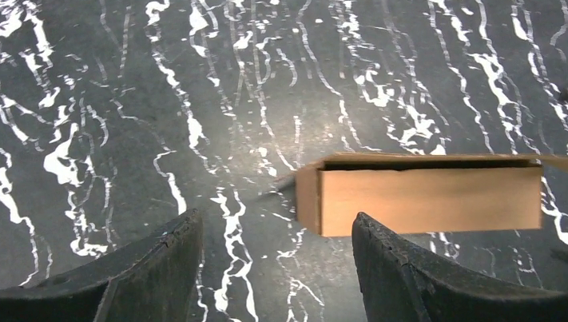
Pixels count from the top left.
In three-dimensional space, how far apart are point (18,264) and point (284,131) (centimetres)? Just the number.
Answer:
27.3
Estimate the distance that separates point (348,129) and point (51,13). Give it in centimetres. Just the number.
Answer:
30.7
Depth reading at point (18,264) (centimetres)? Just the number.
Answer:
30.3
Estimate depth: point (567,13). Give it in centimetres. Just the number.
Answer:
39.4
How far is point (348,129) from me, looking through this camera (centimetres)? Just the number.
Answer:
35.2
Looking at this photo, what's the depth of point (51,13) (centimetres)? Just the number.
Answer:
32.8
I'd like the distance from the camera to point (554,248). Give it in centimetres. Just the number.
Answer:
36.7
